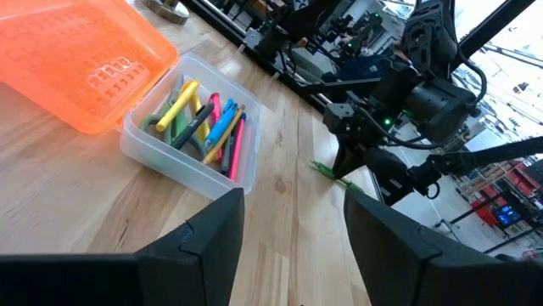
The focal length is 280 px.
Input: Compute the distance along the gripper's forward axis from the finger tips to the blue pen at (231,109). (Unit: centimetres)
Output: Around 28.2 cm.
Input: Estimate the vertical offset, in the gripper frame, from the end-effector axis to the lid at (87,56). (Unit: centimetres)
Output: Up by 5.6 cm.
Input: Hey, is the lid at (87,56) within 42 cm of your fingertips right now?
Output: Yes.
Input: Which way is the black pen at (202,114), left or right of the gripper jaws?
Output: Left.
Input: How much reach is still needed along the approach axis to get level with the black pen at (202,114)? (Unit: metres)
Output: Around 0.229 m.
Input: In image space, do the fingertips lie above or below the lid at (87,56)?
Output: Below.
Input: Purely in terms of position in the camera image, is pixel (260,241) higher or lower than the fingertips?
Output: Lower.
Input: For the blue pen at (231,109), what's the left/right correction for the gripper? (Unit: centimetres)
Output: Left by 6.9 cm.
